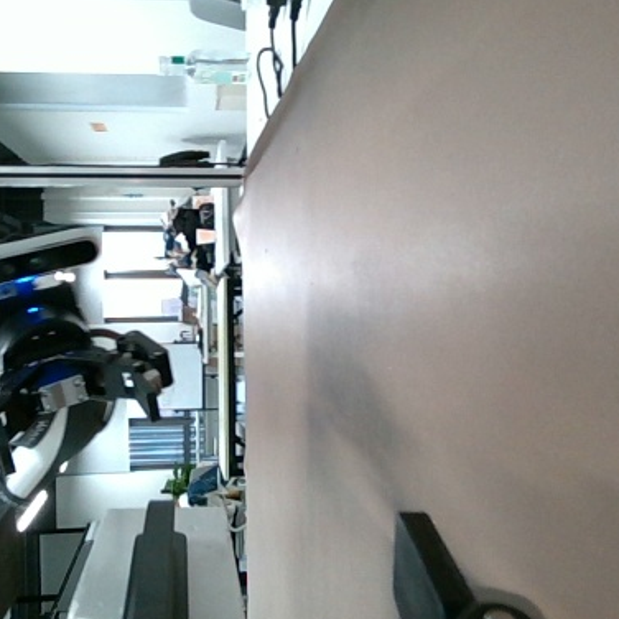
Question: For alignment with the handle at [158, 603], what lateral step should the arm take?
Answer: left 0.7 in

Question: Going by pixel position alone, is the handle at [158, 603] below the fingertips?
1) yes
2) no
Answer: 1

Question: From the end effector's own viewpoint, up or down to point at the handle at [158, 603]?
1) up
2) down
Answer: 2

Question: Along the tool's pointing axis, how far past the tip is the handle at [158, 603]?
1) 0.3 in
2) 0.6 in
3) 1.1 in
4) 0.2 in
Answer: 3

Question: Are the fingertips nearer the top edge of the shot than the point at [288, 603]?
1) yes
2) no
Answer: 1

